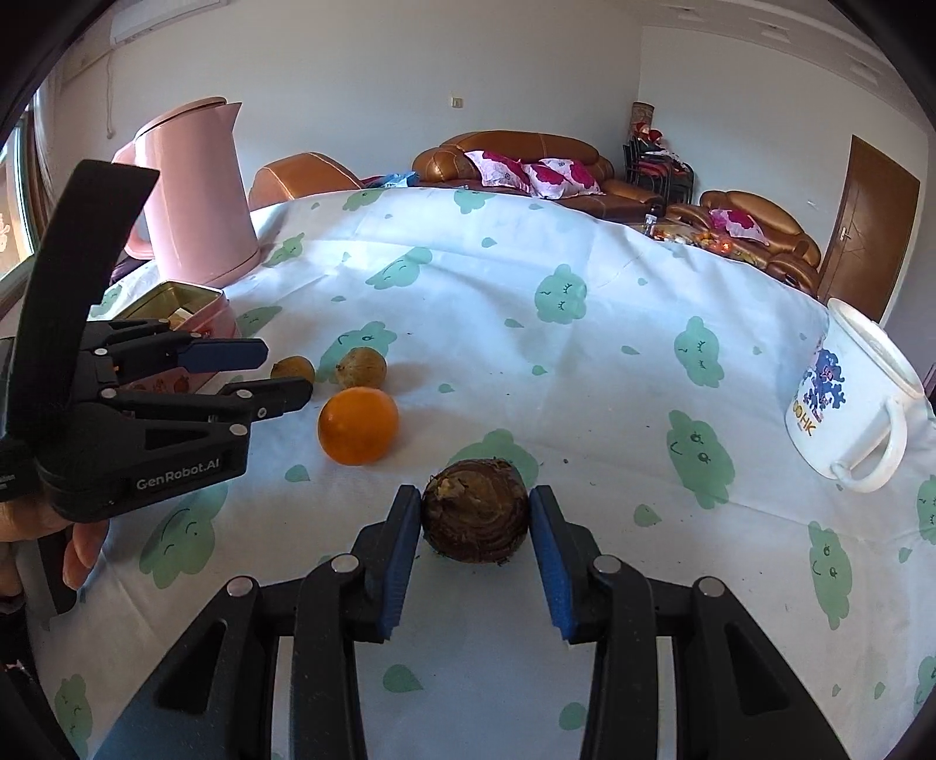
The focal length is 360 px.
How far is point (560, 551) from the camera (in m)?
0.081
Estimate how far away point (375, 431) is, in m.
0.150
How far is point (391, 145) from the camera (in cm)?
204.3
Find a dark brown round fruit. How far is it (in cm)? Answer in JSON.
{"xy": [475, 509], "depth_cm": 10.8}
